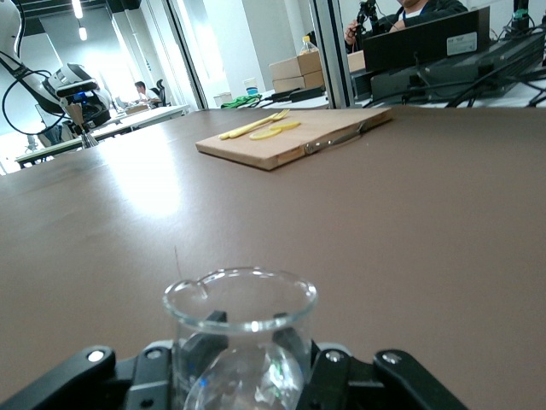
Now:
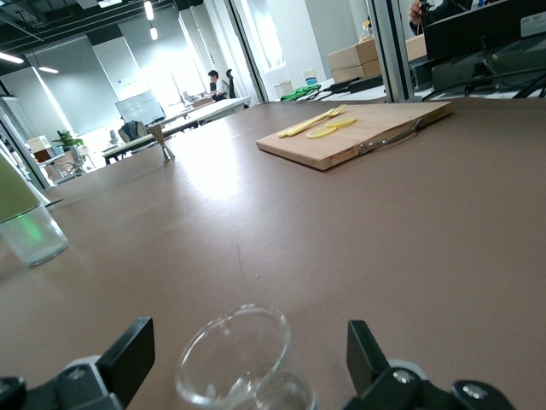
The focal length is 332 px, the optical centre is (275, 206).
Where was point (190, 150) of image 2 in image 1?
[121, 154]
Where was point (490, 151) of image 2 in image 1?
[433, 150]
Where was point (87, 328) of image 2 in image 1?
out of view
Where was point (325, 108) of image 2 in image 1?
[268, 113]
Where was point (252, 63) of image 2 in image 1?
[192, 71]
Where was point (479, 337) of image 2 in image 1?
[454, 330]
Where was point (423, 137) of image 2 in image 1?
[367, 139]
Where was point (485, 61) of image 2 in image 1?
[419, 73]
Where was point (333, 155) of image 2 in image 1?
[280, 155]
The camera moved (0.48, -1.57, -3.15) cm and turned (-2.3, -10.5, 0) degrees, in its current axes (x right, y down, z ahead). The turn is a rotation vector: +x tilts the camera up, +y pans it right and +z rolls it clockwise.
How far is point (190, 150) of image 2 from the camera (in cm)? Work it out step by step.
In image 1: (121, 154)
Lens distortion: small
With the camera's turn undone = (121, 154) rotated by (2.3, 10.5, 0) degrees = (189, 144)
Shift in y = 144 - 150 = -6 px, too small to triangulate
Depth ~ 110.4 cm
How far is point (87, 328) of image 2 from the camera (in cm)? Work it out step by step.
In image 1: out of view, so can't triangulate
Depth ~ 30.1 cm
